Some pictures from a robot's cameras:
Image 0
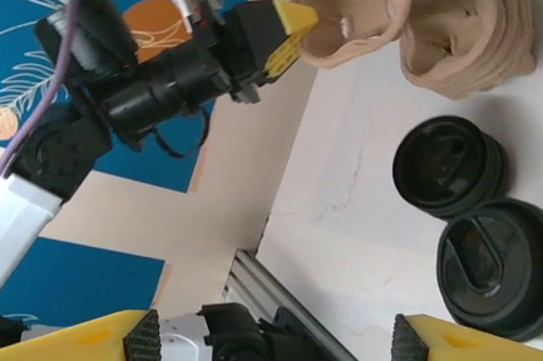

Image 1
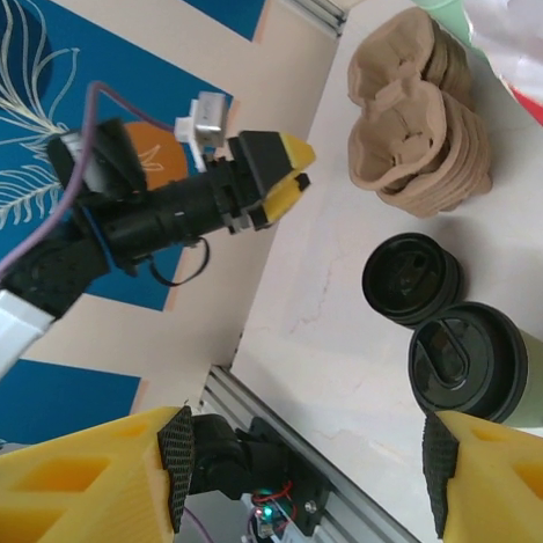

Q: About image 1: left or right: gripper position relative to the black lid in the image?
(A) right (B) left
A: B
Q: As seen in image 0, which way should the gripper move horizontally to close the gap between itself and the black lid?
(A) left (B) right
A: B
